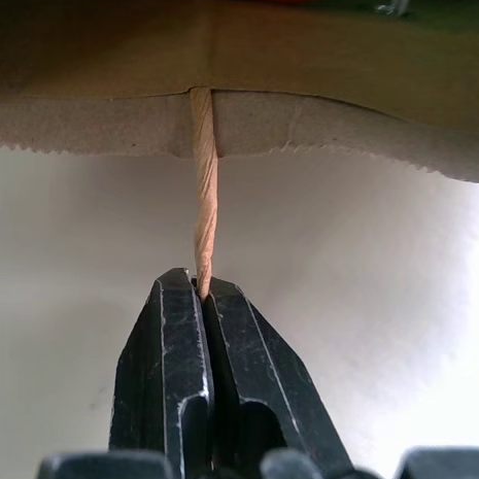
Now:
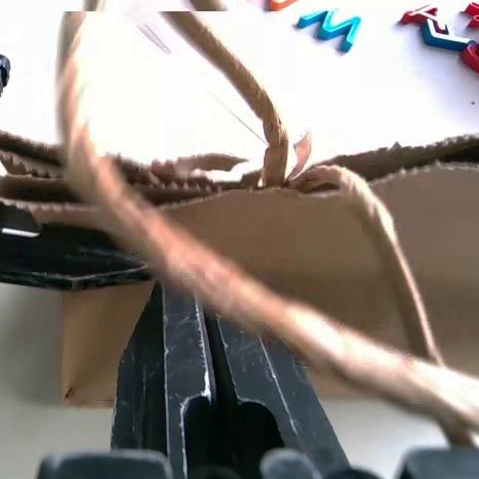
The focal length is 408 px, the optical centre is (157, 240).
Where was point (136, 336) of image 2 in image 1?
on the gripper
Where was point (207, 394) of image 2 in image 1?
on the gripper
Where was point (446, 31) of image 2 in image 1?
out of view
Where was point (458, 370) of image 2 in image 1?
out of view
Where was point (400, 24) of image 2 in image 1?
out of view
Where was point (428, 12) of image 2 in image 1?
out of view
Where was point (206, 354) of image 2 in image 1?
on the gripper
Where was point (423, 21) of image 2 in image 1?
out of view
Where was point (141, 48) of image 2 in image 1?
out of view
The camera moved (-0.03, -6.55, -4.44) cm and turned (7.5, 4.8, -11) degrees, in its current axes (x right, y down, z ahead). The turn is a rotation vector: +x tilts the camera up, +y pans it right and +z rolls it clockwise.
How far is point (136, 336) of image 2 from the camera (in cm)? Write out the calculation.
In image 1: it moves with the camera, so can't triangulate
Depth: about 7.2 cm
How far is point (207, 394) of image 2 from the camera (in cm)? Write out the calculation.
In image 1: it moves with the camera, so can't triangulate
Depth: about 5.9 cm
